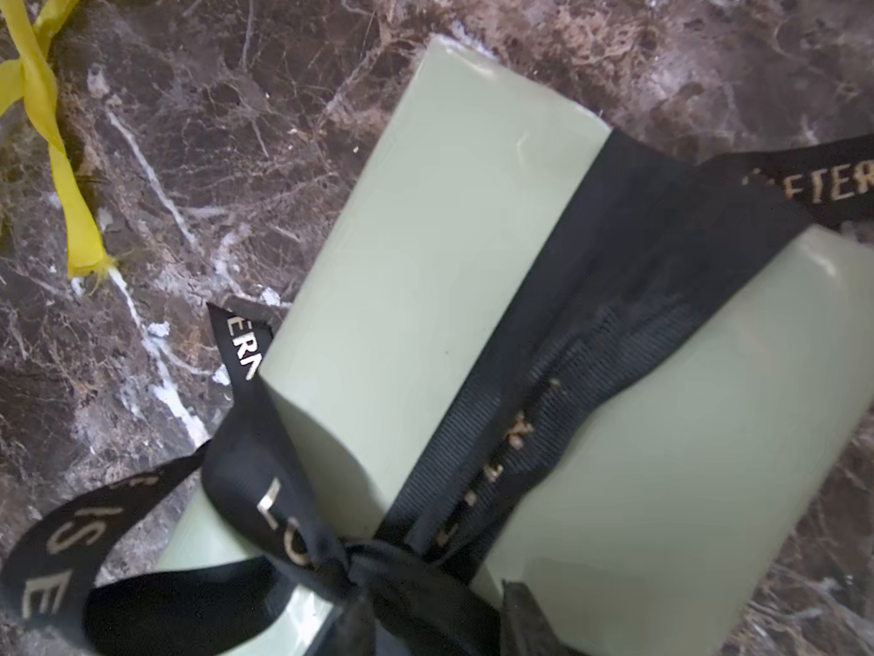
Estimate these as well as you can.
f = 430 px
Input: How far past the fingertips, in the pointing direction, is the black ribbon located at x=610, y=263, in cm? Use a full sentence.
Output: The remaining forward travel before the fingers are even with the black ribbon located at x=610, y=263 is 3 cm.
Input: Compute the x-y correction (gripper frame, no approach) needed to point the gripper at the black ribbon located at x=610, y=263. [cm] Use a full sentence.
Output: To line the gripper up with the black ribbon located at x=610, y=263, it should move 4 cm right and 6 cm up.
